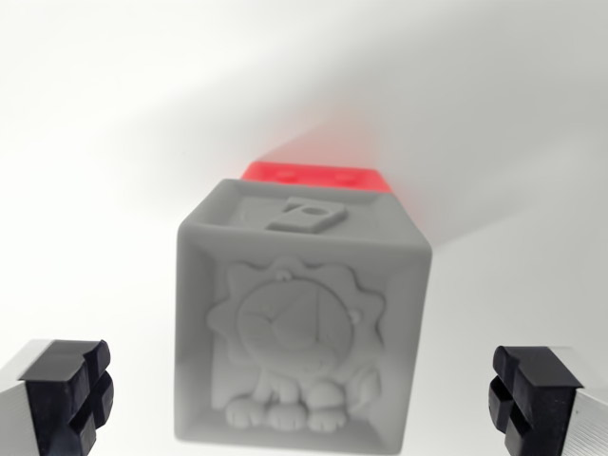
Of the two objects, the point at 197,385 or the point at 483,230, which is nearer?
the point at 197,385

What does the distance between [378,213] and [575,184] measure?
4.66 inches

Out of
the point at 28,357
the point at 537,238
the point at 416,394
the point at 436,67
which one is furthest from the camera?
the point at 416,394

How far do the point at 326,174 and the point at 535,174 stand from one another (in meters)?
0.089

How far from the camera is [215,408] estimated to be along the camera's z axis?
11.4 cm

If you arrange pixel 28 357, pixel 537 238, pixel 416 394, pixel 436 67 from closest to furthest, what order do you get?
1. pixel 28 357
2. pixel 436 67
3. pixel 537 238
4. pixel 416 394

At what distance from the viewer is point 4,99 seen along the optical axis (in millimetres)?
195

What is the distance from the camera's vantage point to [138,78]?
192 mm

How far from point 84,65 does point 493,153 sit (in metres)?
0.169

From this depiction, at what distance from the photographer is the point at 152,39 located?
7.41 inches

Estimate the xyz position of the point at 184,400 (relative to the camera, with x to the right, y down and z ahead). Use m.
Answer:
(-0.030, 0.040, 0.113)

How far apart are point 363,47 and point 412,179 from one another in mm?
57

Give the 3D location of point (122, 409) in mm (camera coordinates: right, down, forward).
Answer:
(-93, 88, 237)

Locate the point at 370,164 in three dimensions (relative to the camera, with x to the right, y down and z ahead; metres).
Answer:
(0.025, -0.027, 0.202)

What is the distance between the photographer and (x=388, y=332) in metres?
0.110

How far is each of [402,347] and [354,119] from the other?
0.369ft

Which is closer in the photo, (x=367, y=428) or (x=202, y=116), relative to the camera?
(x=367, y=428)

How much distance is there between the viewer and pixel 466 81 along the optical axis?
0.192 m

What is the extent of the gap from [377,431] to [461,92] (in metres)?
0.137

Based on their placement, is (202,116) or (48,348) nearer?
(48,348)

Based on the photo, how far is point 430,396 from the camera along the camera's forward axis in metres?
0.234

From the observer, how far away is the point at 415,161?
0.201 metres

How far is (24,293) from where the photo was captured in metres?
0.219
